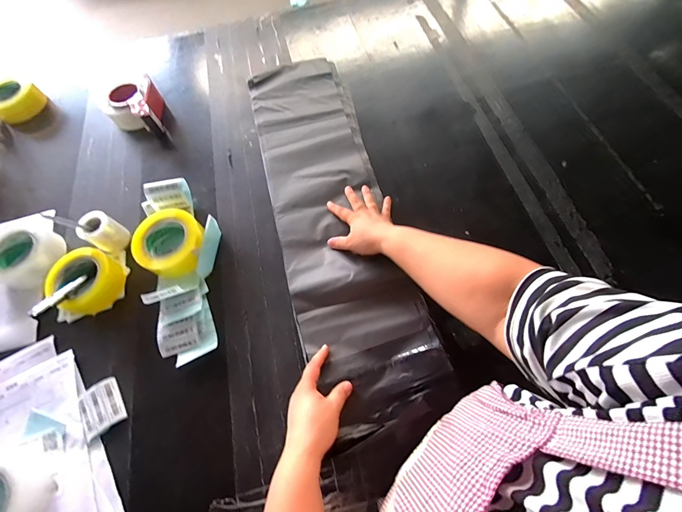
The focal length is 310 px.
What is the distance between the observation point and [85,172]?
2.402 feet

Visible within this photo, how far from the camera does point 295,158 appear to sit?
27.23 inches

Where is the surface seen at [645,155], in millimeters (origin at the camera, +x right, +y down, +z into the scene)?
(726, -238, 742)

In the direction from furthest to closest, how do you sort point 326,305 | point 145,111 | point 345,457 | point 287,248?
1. point 145,111
2. point 287,248
3. point 326,305
4. point 345,457

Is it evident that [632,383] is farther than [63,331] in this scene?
No

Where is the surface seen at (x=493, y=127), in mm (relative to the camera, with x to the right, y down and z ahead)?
(349, -294, 711)

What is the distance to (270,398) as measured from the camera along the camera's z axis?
19.69 inches

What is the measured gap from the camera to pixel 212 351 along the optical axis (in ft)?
1.73

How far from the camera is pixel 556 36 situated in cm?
85.4

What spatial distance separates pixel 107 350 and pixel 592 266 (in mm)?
864

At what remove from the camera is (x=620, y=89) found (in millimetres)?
768

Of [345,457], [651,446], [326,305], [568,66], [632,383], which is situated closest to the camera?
[651,446]

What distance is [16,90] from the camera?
2.690 feet

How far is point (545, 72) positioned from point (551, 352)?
32.40 inches

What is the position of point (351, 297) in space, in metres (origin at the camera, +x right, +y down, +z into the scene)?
(0.018, 0.071, 0.536)

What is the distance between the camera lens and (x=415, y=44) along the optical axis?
850 mm

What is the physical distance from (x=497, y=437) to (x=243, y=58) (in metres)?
1.02

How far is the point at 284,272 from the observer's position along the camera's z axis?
1.896ft

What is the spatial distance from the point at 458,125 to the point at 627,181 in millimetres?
353

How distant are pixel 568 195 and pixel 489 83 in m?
0.34

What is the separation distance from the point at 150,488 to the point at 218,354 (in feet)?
0.67

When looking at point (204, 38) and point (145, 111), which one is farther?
point (204, 38)

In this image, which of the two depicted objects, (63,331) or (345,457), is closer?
(345,457)
